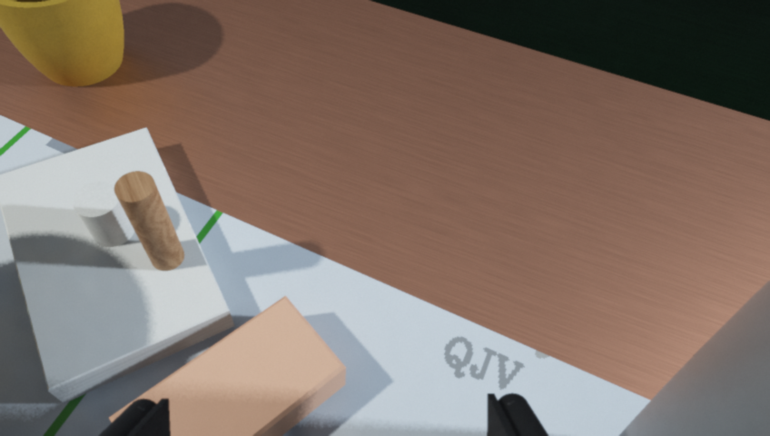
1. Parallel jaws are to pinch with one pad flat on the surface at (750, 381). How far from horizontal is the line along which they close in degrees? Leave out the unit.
4
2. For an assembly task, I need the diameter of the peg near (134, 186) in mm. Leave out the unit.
11
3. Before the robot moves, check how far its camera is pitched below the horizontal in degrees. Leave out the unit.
56
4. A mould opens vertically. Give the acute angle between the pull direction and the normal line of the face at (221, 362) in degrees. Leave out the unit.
0
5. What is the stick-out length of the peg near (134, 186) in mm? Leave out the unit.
39
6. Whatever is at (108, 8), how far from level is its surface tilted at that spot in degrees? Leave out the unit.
87
